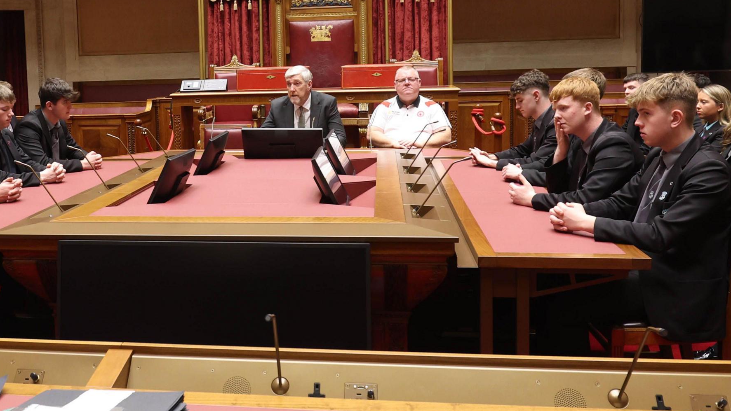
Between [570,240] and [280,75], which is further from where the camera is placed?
[280,75]

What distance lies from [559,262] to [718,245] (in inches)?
27.6

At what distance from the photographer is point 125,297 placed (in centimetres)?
245

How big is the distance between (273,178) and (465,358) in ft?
7.30

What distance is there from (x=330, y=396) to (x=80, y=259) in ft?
3.75

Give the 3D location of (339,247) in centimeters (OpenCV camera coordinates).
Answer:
(-7, 11, 244)

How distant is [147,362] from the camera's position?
1.70 metres

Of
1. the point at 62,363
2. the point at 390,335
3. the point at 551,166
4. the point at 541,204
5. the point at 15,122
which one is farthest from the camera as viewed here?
the point at 15,122

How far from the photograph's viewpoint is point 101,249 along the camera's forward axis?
2.50 meters

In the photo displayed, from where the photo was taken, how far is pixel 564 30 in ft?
37.0

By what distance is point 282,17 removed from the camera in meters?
9.64

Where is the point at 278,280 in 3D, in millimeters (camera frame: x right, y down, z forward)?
(-236, 200, 2404)

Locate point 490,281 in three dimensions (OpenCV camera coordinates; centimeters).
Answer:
(37, 23, 274)

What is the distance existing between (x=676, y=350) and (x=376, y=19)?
267 inches

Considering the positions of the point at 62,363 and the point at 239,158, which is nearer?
the point at 62,363

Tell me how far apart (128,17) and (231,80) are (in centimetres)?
384

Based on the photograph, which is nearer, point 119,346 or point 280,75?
point 119,346

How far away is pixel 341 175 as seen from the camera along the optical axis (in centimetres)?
395

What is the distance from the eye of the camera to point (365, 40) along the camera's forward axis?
31.6 feet

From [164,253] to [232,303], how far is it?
0.24 metres

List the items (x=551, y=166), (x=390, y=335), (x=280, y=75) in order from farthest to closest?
1. (x=280, y=75)
2. (x=551, y=166)
3. (x=390, y=335)

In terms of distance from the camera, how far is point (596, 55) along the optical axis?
37.0 ft

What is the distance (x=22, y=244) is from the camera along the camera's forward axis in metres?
2.67
